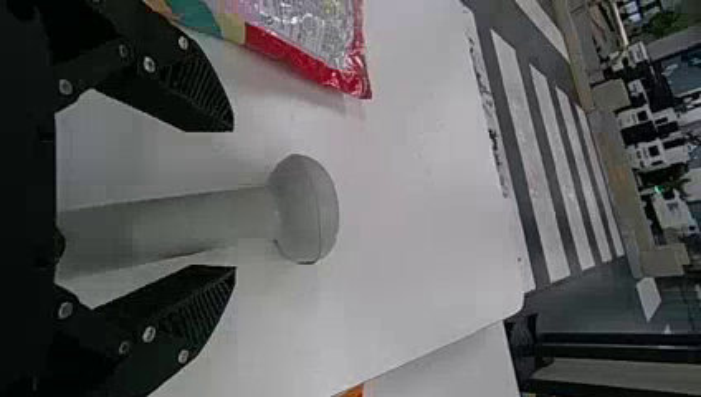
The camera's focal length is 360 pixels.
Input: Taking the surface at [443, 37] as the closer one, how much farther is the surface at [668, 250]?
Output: Close to 475 cm.
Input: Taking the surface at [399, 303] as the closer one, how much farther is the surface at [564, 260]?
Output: Close to 280 cm.
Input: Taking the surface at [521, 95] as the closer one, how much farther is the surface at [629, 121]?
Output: Close to 402 cm.
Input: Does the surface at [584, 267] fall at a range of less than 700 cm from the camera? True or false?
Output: true
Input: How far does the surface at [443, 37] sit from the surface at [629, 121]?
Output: The distance is about 894 cm.
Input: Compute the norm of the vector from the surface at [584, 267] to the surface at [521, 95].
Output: They're about 181 cm apart.
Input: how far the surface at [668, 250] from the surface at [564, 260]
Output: About 357 cm.
